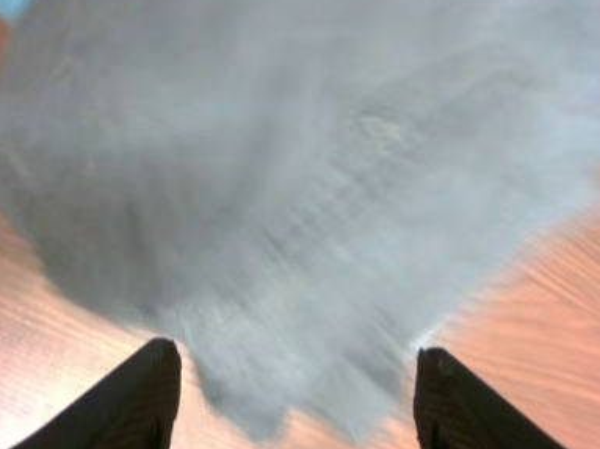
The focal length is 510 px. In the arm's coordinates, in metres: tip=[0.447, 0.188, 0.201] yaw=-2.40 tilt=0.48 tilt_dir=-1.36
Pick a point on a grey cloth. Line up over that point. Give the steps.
Grey cloth: at (301, 116)
Where the gripper would land: (208, 227)
Offset right in the picture ~ 0.054 m
Offset up in the picture ~ 0.065 m
Picture right, in the arm's axes = (cos(yaw), sin(yaw)) = (cos(-2.40), sin(-2.40)) = (-0.737, -0.675)
Picture up, in the arm's axes = (-sin(yaw), cos(yaw)) = (0.675, -0.737)
Move = offset right * picture right + offset up * picture up = 0.054 * (-0.737, -0.675) + 0.065 * (0.675, -0.737) = (0.004, -0.084) m
New position = tip + move = (0.447, 0.188) + (0.004, -0.084) = (0.451, 0.104) m
Length of the move = sqrt(0.004**2 + (-0.084)**2) = 0.084 m
Already lined up (within 0.02 m)? 0.084 >= 0.02, so no
